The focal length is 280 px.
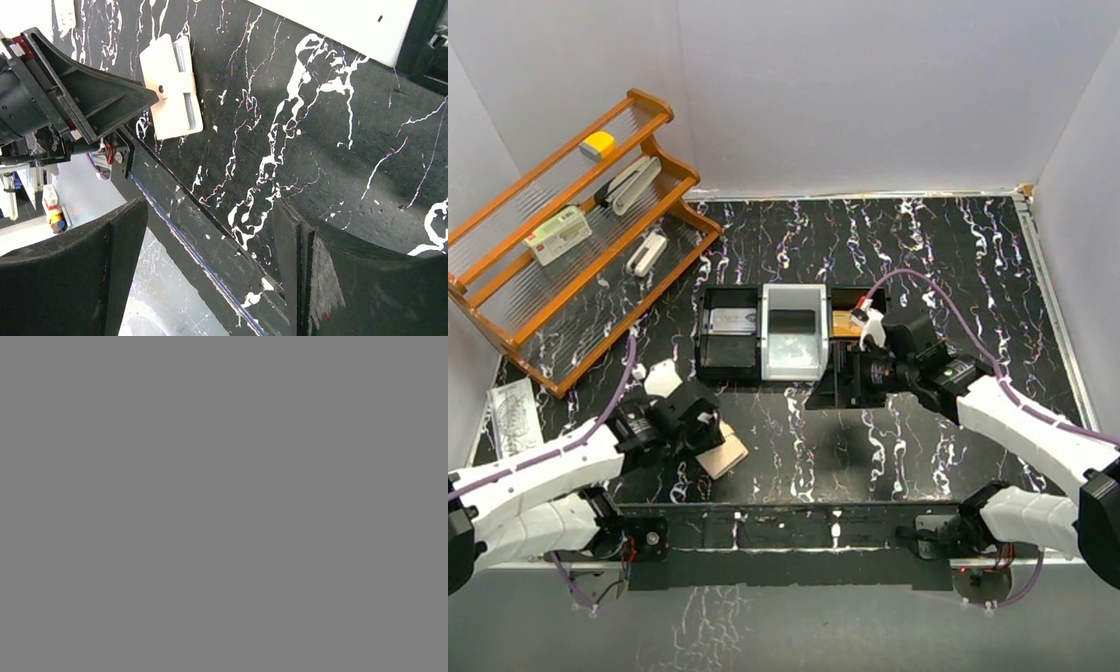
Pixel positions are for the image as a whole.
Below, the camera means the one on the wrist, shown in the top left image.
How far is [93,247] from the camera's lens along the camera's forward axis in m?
0.083

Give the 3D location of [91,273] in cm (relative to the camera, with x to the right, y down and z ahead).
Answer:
(-4.0, 3.1, 8.1)

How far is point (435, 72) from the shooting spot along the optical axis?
0.132m

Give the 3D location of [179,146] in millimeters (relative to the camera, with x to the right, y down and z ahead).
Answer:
(-58, -30, 347)

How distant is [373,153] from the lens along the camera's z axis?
0.630 feet

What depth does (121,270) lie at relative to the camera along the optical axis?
0.351 ft

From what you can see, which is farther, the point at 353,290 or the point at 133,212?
the point at 133,212

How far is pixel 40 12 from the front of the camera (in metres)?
0.565

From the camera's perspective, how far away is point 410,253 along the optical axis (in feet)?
0.618

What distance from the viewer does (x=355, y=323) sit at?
0.219 ft

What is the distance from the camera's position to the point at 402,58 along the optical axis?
0.454 feet

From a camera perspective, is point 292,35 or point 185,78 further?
point 185,78

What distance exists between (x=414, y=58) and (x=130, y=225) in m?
0.155

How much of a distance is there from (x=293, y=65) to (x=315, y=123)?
0.164 feet

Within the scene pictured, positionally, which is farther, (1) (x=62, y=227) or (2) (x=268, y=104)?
(1) (x=62, y=227)

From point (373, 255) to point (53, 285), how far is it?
0.247ft

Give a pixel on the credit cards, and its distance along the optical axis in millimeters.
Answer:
(183,51), 293 millimeters

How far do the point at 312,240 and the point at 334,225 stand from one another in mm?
150
